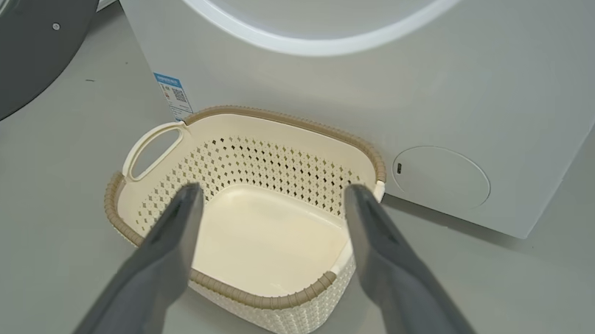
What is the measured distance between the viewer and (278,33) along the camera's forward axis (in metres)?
0.392

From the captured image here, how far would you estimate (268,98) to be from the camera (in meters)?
0.454

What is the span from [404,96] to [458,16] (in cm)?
8.8

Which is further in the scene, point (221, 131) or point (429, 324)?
point (221, 131)

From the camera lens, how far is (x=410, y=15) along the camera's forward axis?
1.013 ft

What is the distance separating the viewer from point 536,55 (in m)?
0.277

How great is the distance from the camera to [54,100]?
2.526ft

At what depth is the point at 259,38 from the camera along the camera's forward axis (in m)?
0.400

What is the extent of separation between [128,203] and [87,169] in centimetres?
28.9

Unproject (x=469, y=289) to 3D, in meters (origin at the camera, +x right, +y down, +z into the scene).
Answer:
(0.175, 0.127, 0.401)

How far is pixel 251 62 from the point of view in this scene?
0.425m

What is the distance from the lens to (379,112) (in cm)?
38.4

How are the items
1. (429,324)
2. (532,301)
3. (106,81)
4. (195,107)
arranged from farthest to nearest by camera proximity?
(106,81) → (195,107) → (532,301) → (429,324)

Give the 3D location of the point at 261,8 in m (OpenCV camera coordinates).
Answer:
(-0.039, -0.168, 0.383)

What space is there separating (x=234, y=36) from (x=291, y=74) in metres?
0.079

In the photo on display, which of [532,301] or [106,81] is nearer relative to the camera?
[532,301]

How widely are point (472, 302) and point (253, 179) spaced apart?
0.959 ft

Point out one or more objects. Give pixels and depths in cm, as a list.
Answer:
- blue sticker [173,93]: 56.3 cm
- washing machine [376,65]: 34.6 cm
